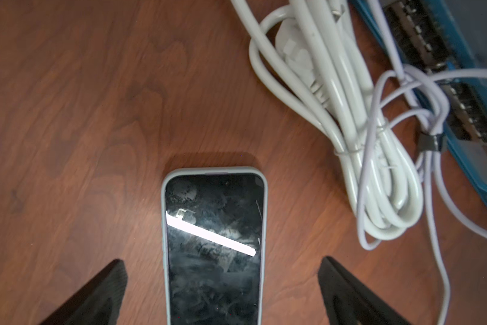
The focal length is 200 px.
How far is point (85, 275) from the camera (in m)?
0.145
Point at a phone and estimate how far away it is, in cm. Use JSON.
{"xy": [214, 201], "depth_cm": 14.2}
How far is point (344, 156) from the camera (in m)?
0.135
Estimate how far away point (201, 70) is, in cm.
13.4
